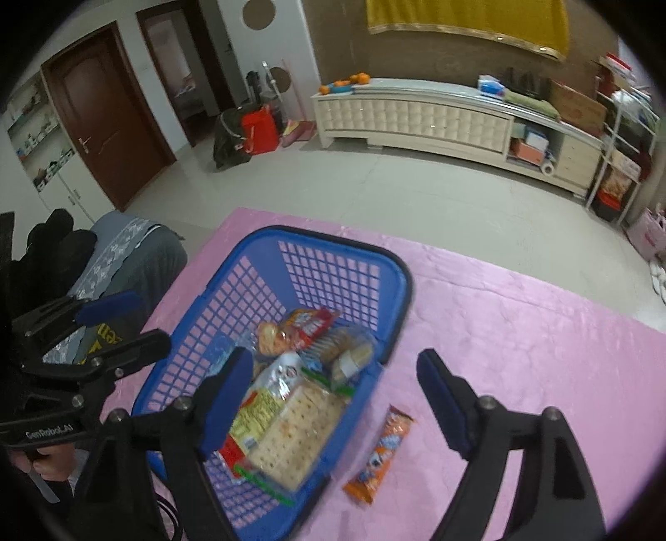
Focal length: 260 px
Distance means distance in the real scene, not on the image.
Can you measure the point at x=130, y=192 to the point at x=533, y=230? Tell me briefly.
About 303.4 centimetres, straight-line.

I want to know how far the point at x=329, y=296 is from the camera. Tell me briefly.
About 28.3 centimetres.

camera to the point at x=497, y=142 distance pls
Tell me briefly.
Around 94.4 centimetres.

Work out whether the point at x=345, y=200 or the point at x=309, y=100 is the more distant one. Tell me briefly.
The point at x=309, y=100 sits farther back.

Of the point at x=204, y=133 and the point at x=130, y=192, is the latter farther from the camera? (yes/no)
no

Quick sanity check: the point at x=533, y=230 more than 44 centimetres out from the camera? (yes/no)
yes

Let me check the distance from the point at x=329, y=296 to the point at x=345, y=200. Tell me briefly.
They're about 91.5 centimetres apart.

